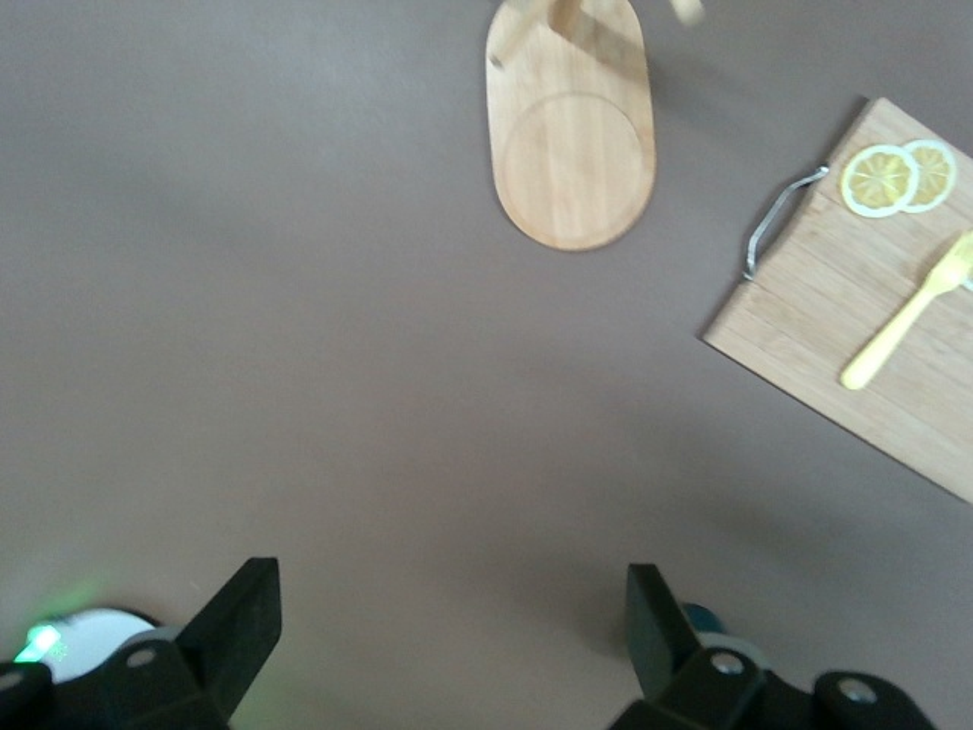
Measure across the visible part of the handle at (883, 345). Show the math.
Physical size ≈ 10.3 cm
Opposite edges: (846, 387), (929, 294)
Apparent size = √((929 − 846)² + (387 − 294)²) = 125 px
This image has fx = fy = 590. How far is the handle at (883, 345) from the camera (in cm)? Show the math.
Depth = focal length × physical size ÷ apparent size = 590 × 10.3 ÷ 125 = 48.6 cm
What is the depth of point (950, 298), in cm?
51.3
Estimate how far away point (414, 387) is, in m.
0.564
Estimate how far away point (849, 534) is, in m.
0.590
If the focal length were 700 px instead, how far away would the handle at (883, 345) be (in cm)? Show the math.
Depth = focal length × physical size ÷ apparent size = 700 × 10.3 ÷ 125 = 57.7 cm
